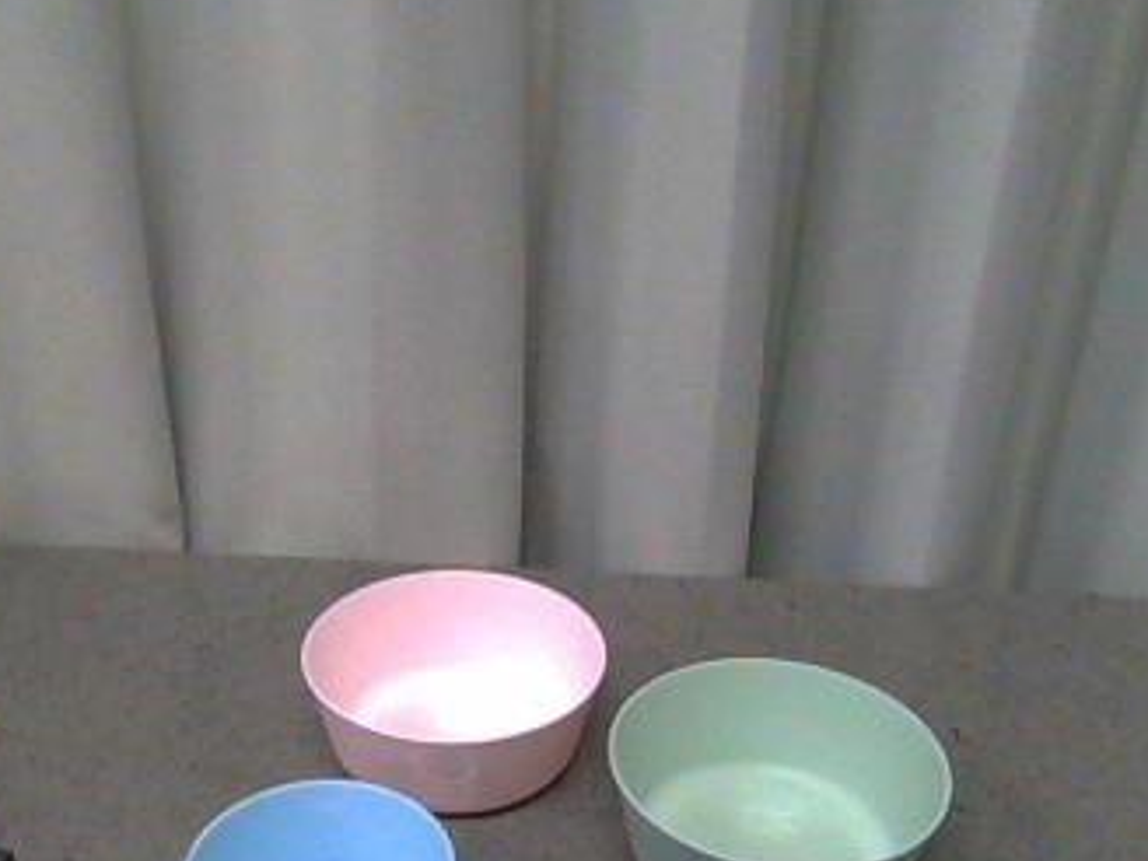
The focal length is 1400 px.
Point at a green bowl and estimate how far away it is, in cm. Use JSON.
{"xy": [785, 789], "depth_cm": 53.7}
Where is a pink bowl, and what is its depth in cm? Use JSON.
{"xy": [449, 680], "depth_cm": 60.2}
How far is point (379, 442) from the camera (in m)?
0.662
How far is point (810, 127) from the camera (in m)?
0.615
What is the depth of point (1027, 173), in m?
0.588
